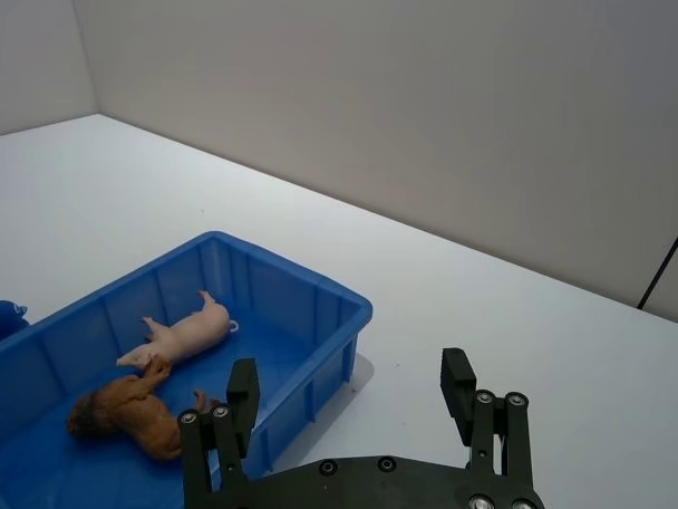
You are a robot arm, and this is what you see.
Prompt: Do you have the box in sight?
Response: yes

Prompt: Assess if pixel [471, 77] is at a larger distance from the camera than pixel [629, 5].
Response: yes

